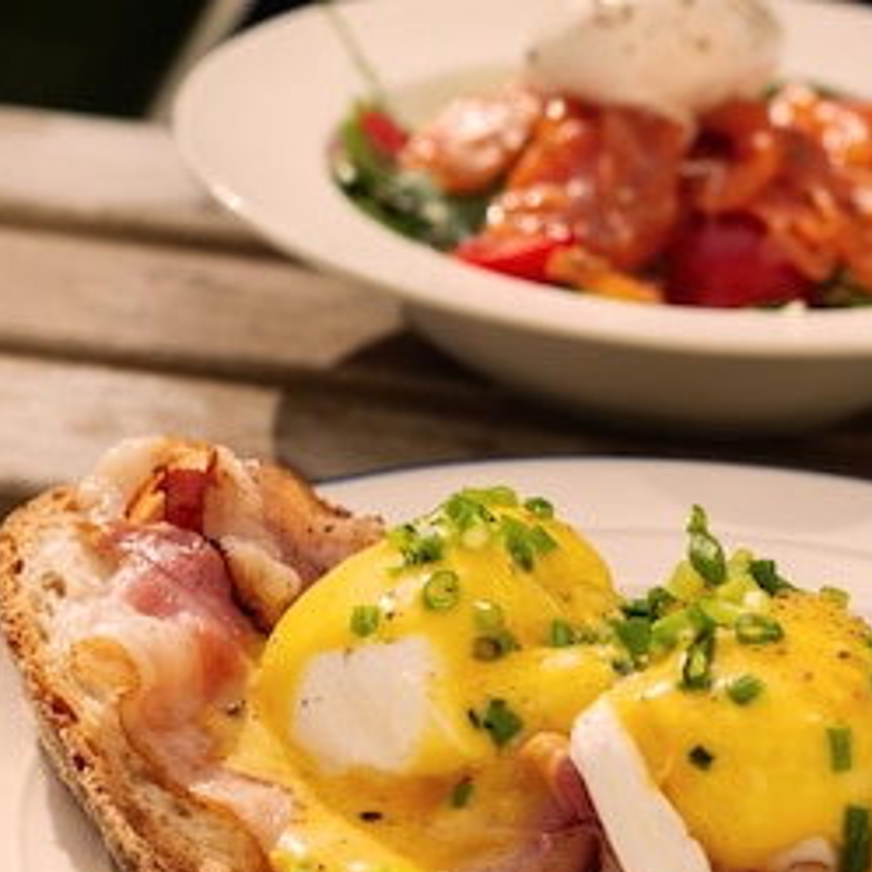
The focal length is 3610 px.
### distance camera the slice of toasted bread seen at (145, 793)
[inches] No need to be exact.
21 inches

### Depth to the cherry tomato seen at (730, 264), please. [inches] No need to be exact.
28 inches

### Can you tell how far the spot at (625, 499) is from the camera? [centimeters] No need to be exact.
61 centimeters

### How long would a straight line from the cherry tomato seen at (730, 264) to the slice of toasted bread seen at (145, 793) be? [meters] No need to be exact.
0.24 meters

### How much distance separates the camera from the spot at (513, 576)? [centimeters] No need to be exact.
52 centimeters

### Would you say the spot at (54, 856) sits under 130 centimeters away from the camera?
yes

